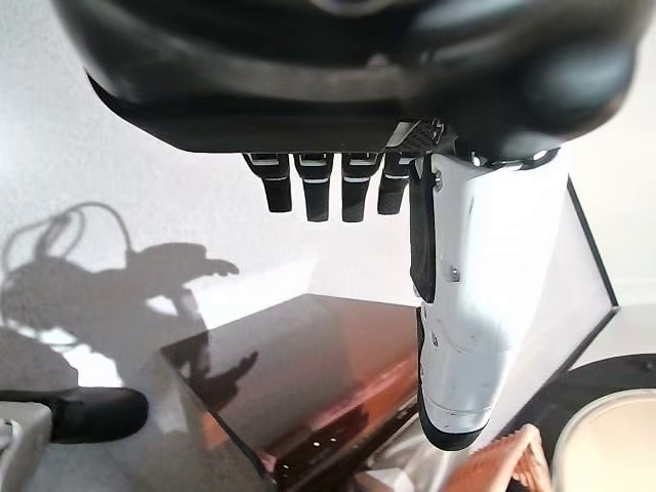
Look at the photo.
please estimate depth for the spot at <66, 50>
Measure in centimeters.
Depth: 48.4 cm.
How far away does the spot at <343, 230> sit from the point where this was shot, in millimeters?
The spot at <343, 230> sits about 727 mm away.
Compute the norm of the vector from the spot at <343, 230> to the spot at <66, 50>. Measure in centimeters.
Roughly 54.2 cm in a straight line.
